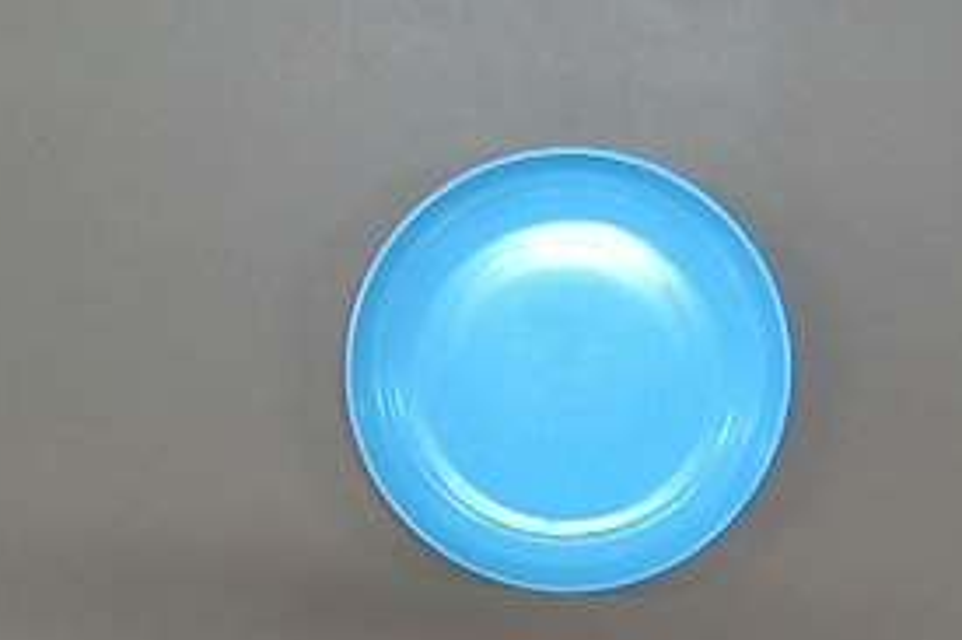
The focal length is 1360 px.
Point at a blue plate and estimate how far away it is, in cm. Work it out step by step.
Pixel: (568, 337)
Edges: (348, 370), (788, 370)
Size in the image = 788 - 348 = 440 px
True size ≈ 19.5 cm
Depth = focal length * true size / size in the image = 1360 * 19.5 / 440 = 60.3 cm
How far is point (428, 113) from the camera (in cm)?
61.0
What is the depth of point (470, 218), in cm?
60.4
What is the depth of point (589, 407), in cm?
61.9
